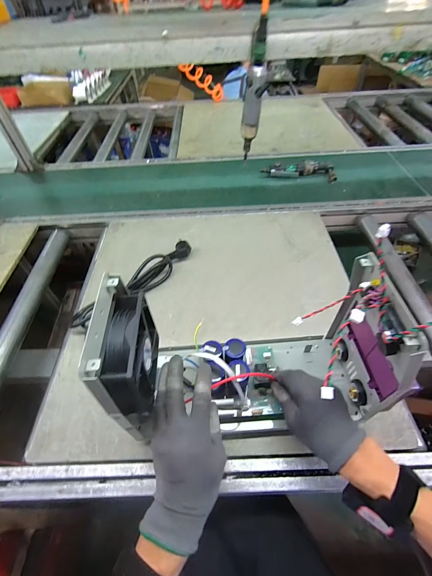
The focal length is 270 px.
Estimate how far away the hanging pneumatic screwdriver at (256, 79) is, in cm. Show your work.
Edges: (266, 0), (244, 159)
Actual size across the view: about 35.7 cm
Size in the image = sqrt((266 - 244)^2 + (159 - 0)^2) = 161 px
Depth = focal length * actual size / size in the image = 270 * 35.7 / 161 = 59.9 cm
